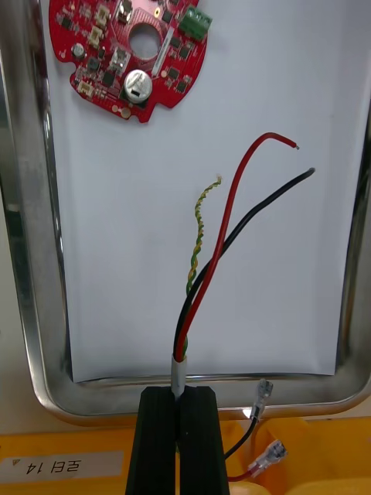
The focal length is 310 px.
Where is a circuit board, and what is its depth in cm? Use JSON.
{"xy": [98, 42], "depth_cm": 17.2}
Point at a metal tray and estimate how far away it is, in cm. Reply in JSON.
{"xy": [27, 165], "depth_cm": 18.2}
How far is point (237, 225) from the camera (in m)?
0.218
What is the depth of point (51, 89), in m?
0.191
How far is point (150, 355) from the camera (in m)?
0.242
